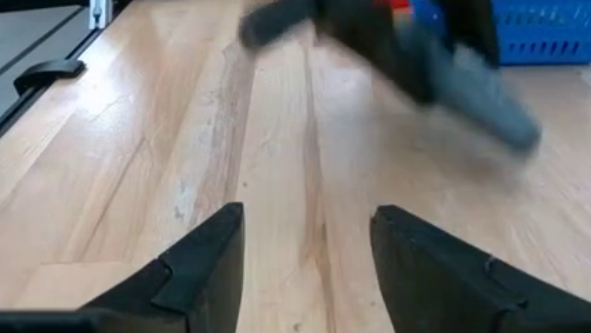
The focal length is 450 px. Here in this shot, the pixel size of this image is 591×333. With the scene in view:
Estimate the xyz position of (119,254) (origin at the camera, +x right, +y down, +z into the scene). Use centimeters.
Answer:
(-8.6, 4.3, 21.5)

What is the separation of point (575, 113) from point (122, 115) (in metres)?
0.305

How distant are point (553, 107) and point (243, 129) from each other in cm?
19.8

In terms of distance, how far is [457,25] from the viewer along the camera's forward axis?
25.1 centimetres

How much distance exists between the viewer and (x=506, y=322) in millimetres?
60

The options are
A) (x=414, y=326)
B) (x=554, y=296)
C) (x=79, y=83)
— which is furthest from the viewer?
(x=79, y=83)

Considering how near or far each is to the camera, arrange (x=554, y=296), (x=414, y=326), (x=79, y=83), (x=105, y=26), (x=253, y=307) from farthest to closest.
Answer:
(x=105, y=26)
(x=79, y=83)
(x=253, y=307)
(x=414, y=326)
(x=554, y=296)

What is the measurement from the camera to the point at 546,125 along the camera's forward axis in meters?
0.281

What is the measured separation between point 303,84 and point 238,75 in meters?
0.059

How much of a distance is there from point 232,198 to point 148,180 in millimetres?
56

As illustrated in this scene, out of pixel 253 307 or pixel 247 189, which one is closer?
pixel 253 307

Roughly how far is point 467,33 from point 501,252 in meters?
0.117

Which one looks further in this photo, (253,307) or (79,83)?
(79,83)

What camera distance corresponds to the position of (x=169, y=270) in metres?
0.070

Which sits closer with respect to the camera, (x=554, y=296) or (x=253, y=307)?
(x=554, y=296)

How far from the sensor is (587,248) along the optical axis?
0.204 metres

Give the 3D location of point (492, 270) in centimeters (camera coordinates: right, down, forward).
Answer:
(3.1, 1.6, 7.4)

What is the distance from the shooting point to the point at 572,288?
0.188 m

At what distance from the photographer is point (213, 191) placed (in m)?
0.249

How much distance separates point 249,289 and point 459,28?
17.8 cm

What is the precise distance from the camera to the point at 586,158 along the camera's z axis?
0.253m

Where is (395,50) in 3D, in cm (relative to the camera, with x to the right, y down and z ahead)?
(5.0, -5.9, 23.0)

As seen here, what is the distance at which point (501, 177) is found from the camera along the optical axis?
0.245 m
